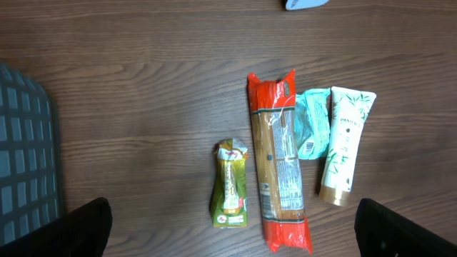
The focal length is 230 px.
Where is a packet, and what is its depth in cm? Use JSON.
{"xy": [272, 93], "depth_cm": 37.1}
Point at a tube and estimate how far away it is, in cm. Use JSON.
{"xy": [353, 102], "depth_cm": 41.4}
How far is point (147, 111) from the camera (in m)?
0.39
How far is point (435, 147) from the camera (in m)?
0.47
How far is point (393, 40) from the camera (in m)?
0.46
